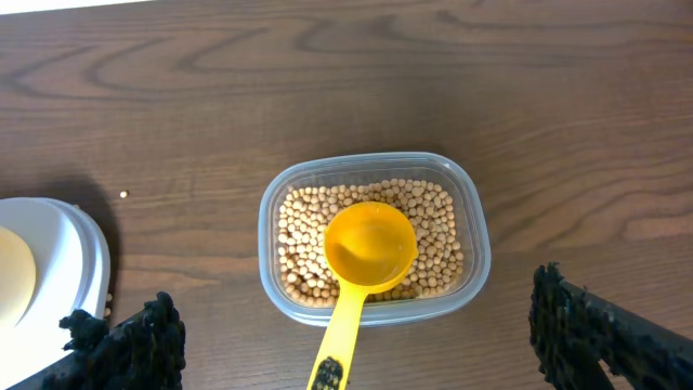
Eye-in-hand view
Is the gripper currently to the right of the yellow scoop at 371,254, so that it must move left? Write 1 for yes and 0 for no.
0
Moving forward 80 millimetres along where it's aimed, does the hand stay short of the yellow scoop at 371,254? Write 1 for yes and 0 for no.
1
